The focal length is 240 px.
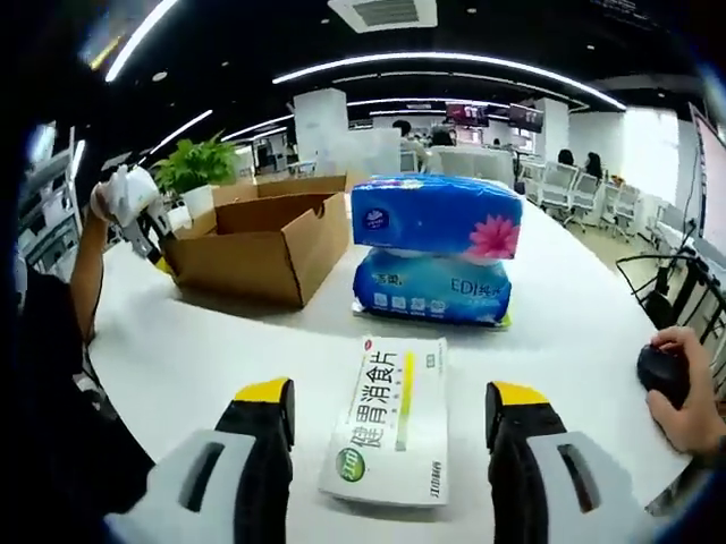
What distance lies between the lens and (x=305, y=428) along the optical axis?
134 millimetres

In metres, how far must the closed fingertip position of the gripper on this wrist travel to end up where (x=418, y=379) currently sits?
0.018

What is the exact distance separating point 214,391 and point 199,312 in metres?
0.141

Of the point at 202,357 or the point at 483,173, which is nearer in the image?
the point at 202,357

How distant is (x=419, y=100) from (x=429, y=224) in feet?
18.569

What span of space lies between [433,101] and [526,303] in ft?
18.757

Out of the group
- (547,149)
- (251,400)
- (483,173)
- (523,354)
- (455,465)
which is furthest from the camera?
(547,149)

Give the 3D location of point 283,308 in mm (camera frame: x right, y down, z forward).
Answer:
(-107, 35, 247)

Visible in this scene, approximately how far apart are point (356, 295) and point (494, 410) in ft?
0.542

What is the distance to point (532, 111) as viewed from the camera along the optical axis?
216.8cm

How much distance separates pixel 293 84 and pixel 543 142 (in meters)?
5.411

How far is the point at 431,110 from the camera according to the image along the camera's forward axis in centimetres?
430.2

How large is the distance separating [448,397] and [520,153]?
3523 millimetres

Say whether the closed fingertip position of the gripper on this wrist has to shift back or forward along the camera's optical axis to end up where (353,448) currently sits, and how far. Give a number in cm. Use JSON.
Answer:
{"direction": "back", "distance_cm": 2.6}

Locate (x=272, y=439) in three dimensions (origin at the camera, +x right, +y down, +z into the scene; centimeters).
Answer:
(-3.6, 5.4, 6.0)

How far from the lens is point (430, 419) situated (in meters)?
0.114

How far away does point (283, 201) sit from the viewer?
1.147 feet

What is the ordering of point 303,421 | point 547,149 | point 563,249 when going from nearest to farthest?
point 303,421 < point 563,249 < point 547,149

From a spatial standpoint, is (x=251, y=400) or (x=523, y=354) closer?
(x=251, y=400)

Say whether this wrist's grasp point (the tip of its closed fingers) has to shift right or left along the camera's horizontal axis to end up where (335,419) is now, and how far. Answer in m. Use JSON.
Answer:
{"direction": "left", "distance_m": 0.042}

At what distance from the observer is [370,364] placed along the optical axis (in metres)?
0.151

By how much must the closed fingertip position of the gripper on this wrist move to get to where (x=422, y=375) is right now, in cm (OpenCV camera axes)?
(1.5, 0.7, 1.3)

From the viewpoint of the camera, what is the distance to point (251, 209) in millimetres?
369

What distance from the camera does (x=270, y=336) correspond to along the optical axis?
211 millimetres

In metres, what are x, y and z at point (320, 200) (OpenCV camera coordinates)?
(-0.089, -0.115, 0.335)

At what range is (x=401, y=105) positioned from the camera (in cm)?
434.4
